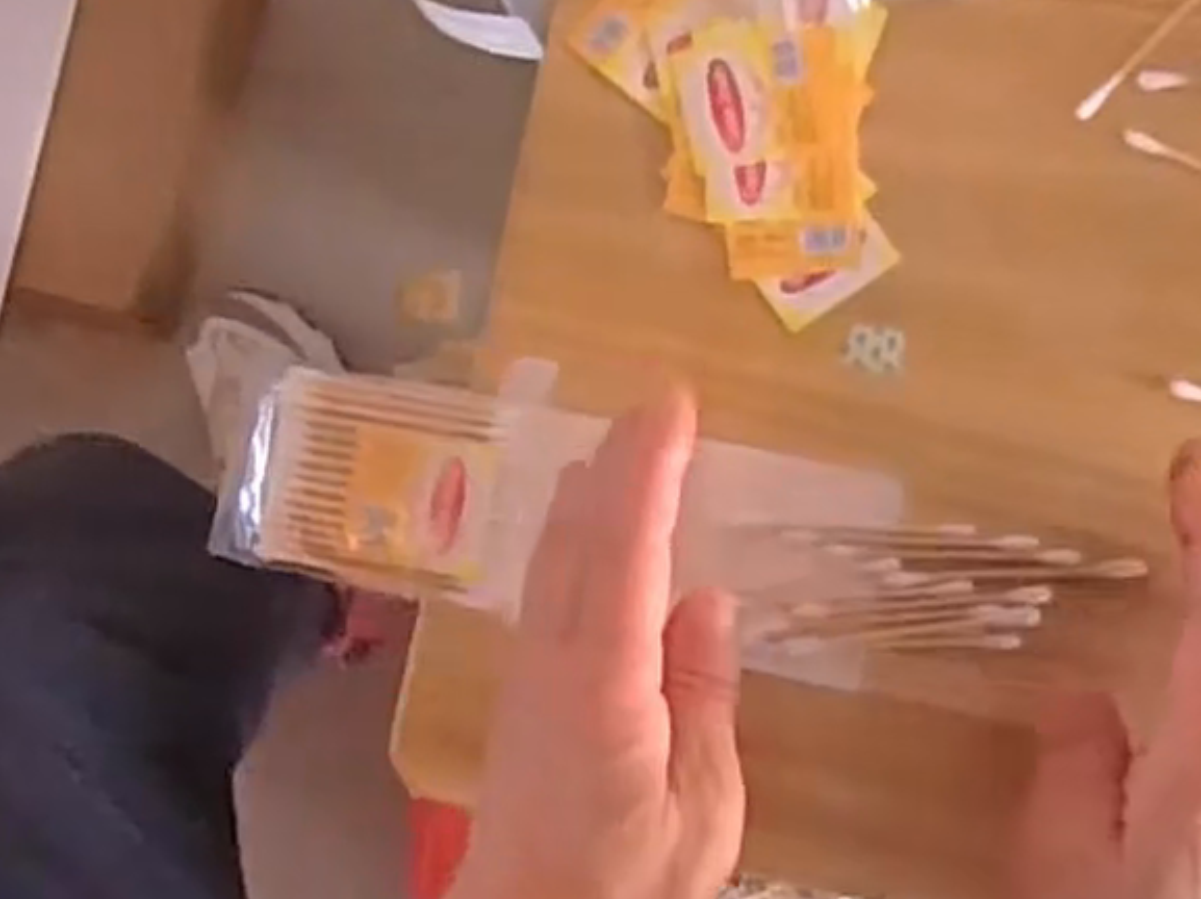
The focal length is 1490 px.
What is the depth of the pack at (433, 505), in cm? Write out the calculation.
Edges: (213, 543), (606, 428)
Real span ≈ 12.7 cm
Span in the image = sqrt((606 - 213)^2 + (543 - 428)^2) = 409 px
Depth = focal length * real span / span in the image = 1490 * 12.7 / 409 = 46.3 cm
